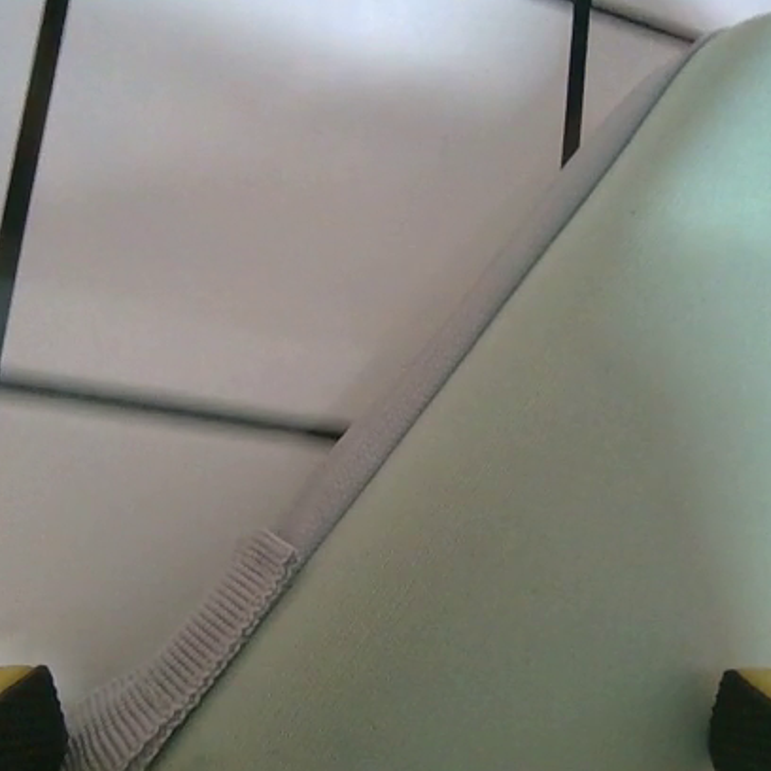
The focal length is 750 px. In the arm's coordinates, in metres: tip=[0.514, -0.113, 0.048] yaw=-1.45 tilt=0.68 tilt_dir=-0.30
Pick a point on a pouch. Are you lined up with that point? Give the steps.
Pouch: at (586, 524)
Spot straight below the gripper: (385, 705)
Gap right in the image ≈ 0.027 m
Gap up in the image ≈ 0.022 m
Image right, in the arm's axes = (cos(yaw), sin(yaw)) = (cos(-1.45), sin(-1.45)) = (0.121, -0.993)
Image up, in the arm's axes = (-sin(yaw), cos(yaw)) = (0.993, 0.121)
Move = gap right * image right + gap up * image up = 0.027 * (0.121, -0.993) + 0.022 * (0.993, 0.121) = (0.025, -0.024) m
Target = tip + move = (0.514, -0.113) + (0.025, -0.024) = (0.539, -0.137) m
Length of the move = sqrt(0.025^2 + (-0.024)^2) = 0.035 m
Lined up (within 0.02 m)? 0.035 >= 0.02, so no
